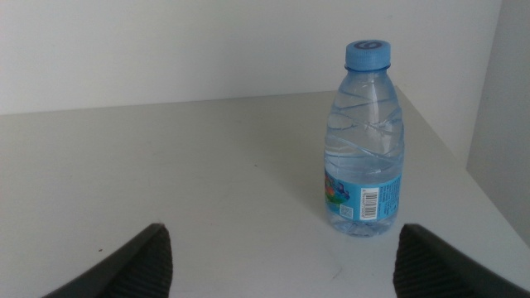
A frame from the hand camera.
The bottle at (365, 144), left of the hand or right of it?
right
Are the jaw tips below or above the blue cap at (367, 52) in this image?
below
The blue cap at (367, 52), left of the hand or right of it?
right
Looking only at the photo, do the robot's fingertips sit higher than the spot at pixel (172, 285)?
yes
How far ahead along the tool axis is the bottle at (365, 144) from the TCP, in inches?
7.1
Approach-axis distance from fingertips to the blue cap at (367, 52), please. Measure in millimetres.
172
